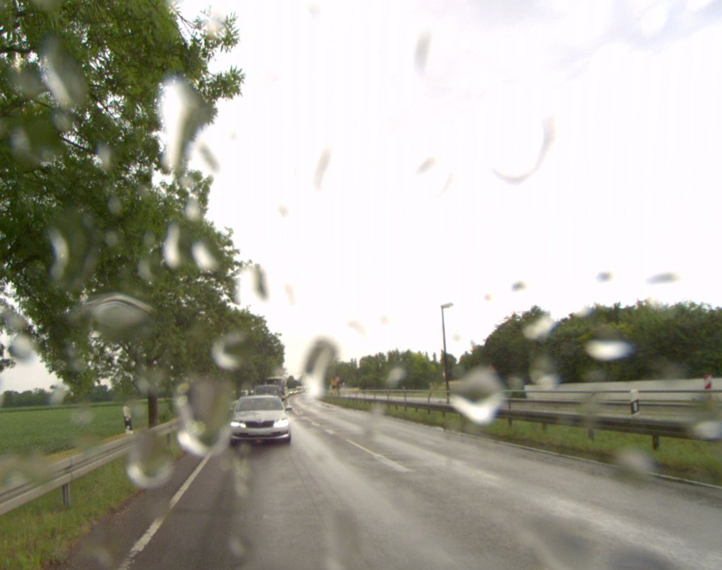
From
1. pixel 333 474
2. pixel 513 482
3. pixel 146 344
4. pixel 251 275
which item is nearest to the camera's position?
pixel 513 482

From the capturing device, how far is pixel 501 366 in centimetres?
4629

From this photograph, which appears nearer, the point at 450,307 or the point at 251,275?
the point at 450,307

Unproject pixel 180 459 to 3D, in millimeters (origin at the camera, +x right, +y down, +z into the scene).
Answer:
(-4280, 4033, 11327)

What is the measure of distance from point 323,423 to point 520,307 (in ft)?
106

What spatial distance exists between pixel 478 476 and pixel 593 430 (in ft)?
13.1

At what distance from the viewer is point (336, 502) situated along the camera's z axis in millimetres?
7276

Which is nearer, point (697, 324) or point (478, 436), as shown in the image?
point (478, 436)

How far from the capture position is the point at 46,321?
44.2 feet

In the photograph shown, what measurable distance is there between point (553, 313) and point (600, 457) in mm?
42731

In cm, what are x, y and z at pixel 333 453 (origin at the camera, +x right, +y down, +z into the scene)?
(-71, 415, 1264)

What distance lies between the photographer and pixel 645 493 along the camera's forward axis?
10.8m

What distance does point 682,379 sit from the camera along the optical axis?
26.5 m

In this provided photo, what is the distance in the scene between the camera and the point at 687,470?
943 cm

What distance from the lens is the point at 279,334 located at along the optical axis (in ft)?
224

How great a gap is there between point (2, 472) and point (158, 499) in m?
14.7

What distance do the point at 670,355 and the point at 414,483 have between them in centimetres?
2241

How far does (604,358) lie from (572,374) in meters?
2.36

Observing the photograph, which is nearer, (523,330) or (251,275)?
(251,275)

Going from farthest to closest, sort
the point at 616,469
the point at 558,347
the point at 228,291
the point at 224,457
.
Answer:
1. the point at 558,347
2. the point at 228,291
3. the point at 224,457
4. the point at 616,469

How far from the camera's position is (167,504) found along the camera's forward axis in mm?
6881

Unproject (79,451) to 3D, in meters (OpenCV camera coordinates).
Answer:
(-14.42, 8.22, 23.59)

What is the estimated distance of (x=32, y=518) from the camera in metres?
5.40
